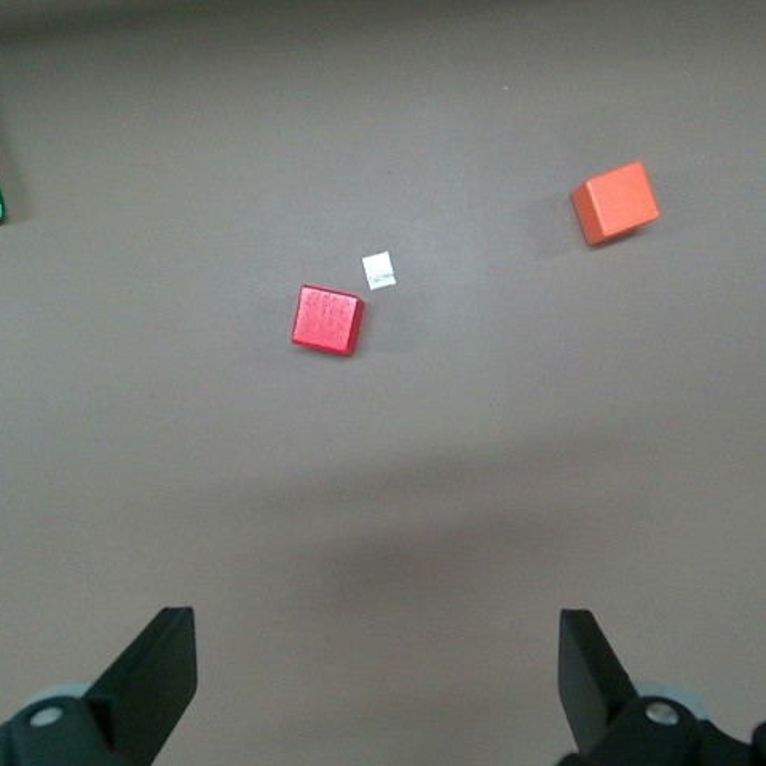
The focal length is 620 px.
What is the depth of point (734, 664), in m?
0.589
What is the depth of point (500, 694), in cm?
58.7
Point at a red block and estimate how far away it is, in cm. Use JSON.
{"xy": [326, 326], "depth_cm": 51.2}
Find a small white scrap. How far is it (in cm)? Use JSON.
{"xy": [379, 272], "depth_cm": 55.7}
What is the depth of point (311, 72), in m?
0.543
